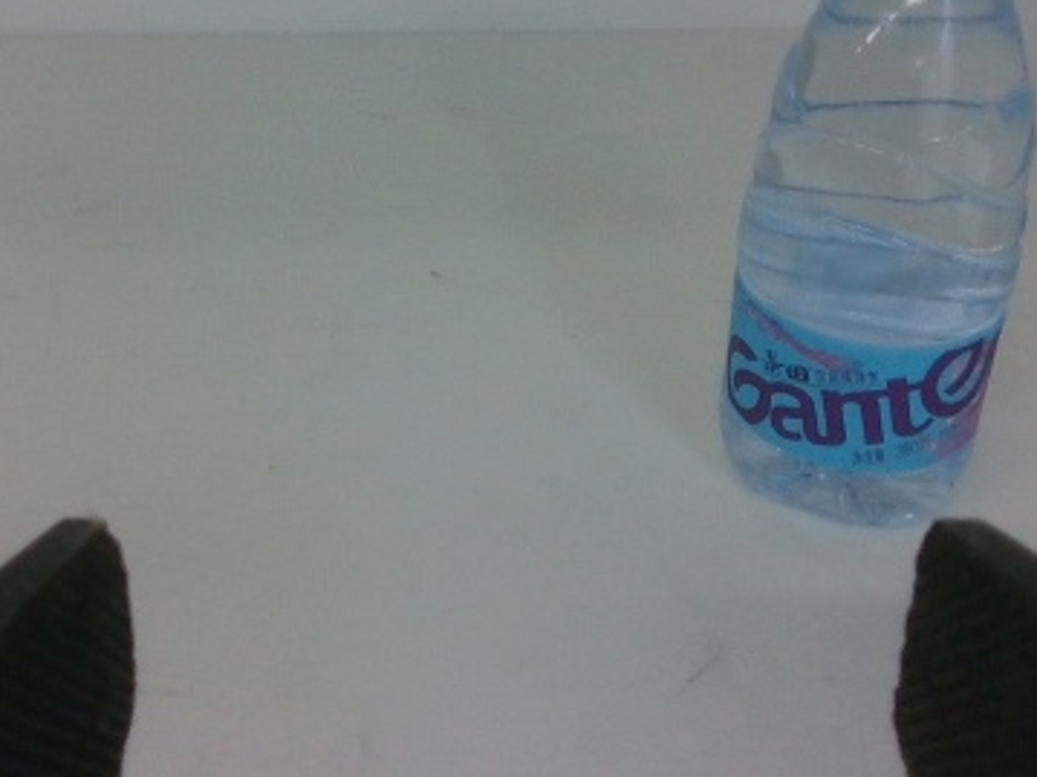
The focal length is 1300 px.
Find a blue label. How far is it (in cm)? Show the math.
Location: (862, 405)
Edges: (726, 366), (980, 406)
Size in pixels = √((980 - 726)² + (406 - 366)²) = 257 px
Physical size ≈ 6.1 cm
Depth = focal length × physical size / size in pixels = 1300 × 6.1 / 257 = 30.9 cm
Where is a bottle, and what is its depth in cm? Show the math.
Location: (894, 151)
Edges: (756, 159), (1025, 201)
Size in pixels = √((1025 - 756)² + (201 - 159)²) = 272 px
Physical size ≈ 5.9 cm
Depth = focal length × physical size / size in pixels = 1300 × 5.9 / 272 = 28.2 cm
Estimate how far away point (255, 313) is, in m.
0.43
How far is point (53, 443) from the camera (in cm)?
37.2
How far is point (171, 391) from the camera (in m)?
0.39
